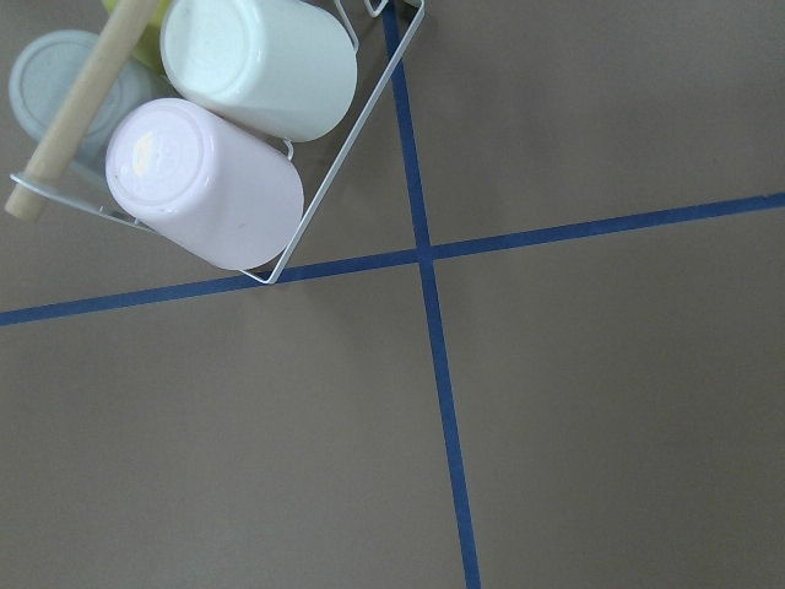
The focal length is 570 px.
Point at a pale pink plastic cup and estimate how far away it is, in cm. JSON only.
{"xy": [201, 183], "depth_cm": 25.0}
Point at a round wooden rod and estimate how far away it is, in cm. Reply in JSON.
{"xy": [79, 111], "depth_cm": 25.0}
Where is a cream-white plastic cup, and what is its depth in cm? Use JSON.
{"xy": [259, 60], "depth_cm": 25.6}
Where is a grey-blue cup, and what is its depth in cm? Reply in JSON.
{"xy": [50, 74], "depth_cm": 26.3}
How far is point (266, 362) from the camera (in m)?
0.412
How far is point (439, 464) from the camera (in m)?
0.399
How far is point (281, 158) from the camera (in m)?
0.309
